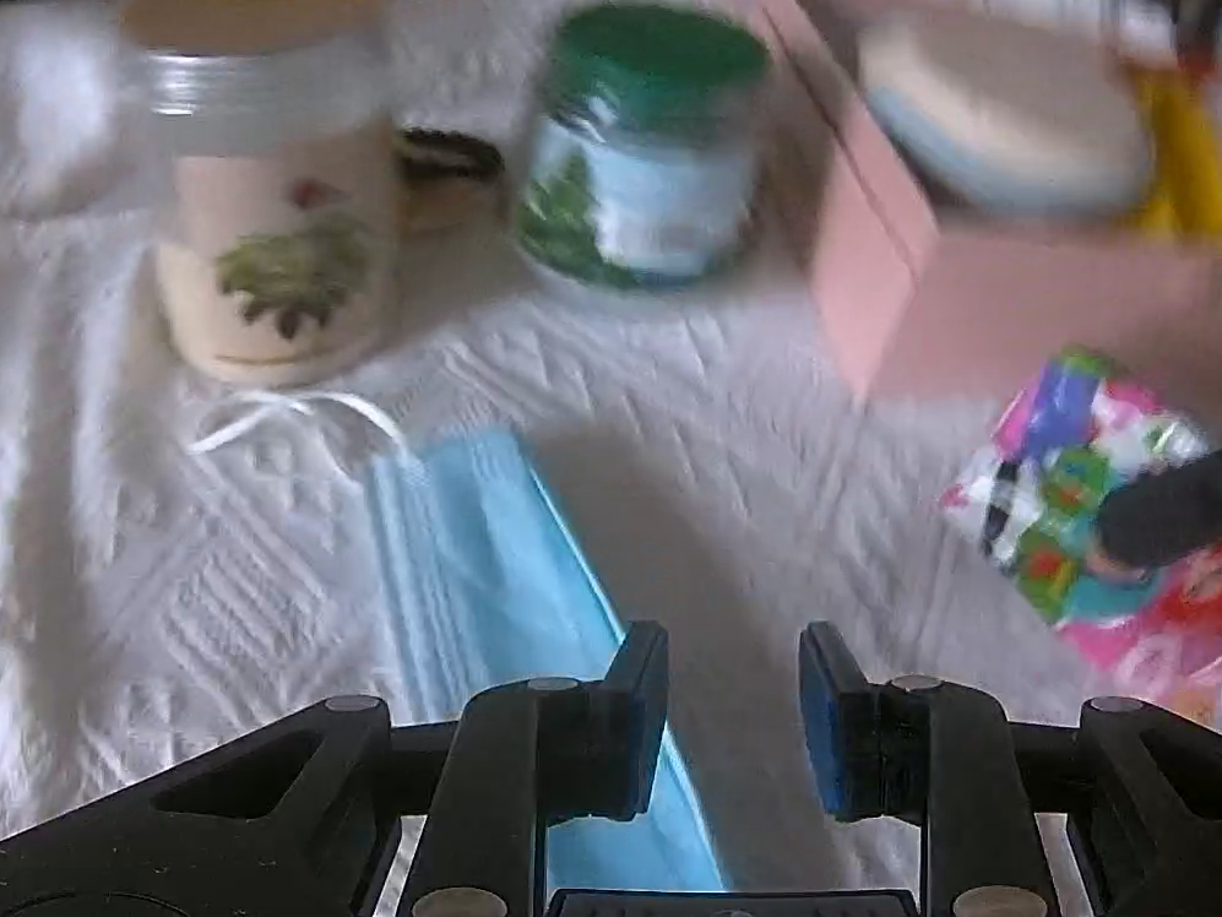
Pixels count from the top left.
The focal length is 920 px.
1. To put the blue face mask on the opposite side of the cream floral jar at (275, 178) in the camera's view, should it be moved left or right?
Left.
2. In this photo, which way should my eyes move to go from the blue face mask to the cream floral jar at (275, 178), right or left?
Left.
